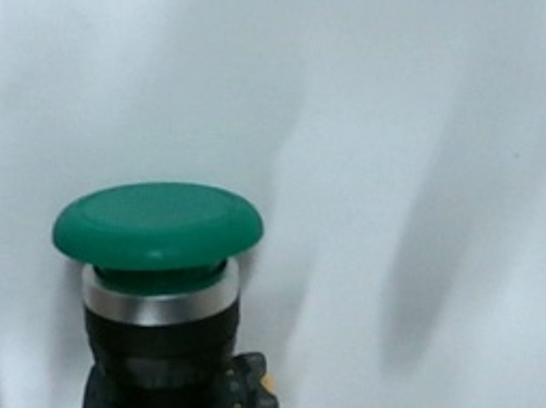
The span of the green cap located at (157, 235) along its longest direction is 4.8 centimetres.
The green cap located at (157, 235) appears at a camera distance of 18.4 centimetres.
